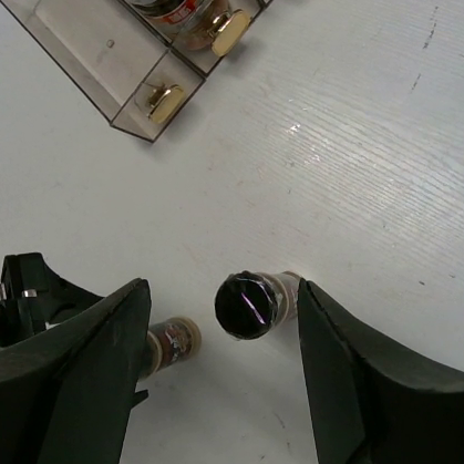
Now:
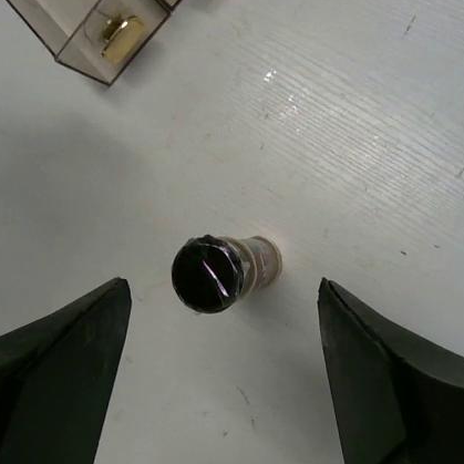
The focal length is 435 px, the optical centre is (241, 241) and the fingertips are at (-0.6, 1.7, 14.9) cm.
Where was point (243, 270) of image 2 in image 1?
[276, 301]
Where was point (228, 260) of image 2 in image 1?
[264, 292]
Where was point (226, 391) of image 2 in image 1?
[263, 416]
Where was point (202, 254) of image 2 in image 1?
[241, 287]
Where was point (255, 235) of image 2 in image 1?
[285, 270]
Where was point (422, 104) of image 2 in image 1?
[431, 149]
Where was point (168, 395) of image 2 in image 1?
[210, 421]
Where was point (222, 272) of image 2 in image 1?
[259, 303]
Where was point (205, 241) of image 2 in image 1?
[243, 277]
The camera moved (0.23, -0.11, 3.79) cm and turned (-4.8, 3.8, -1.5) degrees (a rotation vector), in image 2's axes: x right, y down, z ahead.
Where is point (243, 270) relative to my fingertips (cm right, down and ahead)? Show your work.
Same point in image 1: (276, 301)
Lens distortion: small
With the camera's turn undone = (276, 301) rotated by (4.8, -3.8, 1.5) degrees = (246, 265)
Parallax in y = 265 - 270 = -5 px, too small to triangulate
Depth by eye: about 22.8 cm
Right of the camera = (x - centre x) * depth / focal length = (243 - 241) * 22.8 / 435 = 0.1 cm
Down from the camera = (y - centre y) * depth / focal length = (270 - 241) * 22.8 / 435 = 1.5 cm
From the fingertips = (right, down, depth) - fingertips = (0.1, 1.5, 22.8) - (-0.6, 1.7, 14.9) = (0.7, -0.2, 7.9) cm
Is that point where the fingertips would close? no
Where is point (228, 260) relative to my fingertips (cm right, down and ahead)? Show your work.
Same point in image 1: (264, 292)
Lens distortion: small
With the camera's turn undone = (264, 292) rotated by (4.8, -3.8, 1.5) degrees = (234, 255)
Parallax in x = 234 - 228 = 6 px, too small to triangulate
Depth by eye: about 22.6 cm
Right of the camera = (x - centre x) * depth / focal length = (228 - 241) * 22.6 / 435 = -0.7 cm
Down from the camera = (y - centre y) * depth / focal length = (260 - 241) * 22.6 / 435 = 1.0 cm
From the fingertips = (right, down, depth) - fingertips = (-0.7, 1.0, 22.6) - (-0.6, 1.7, 14.9) = (-0.1, -0.7, 7.7) cm
Is that point where the fingertips would close? no
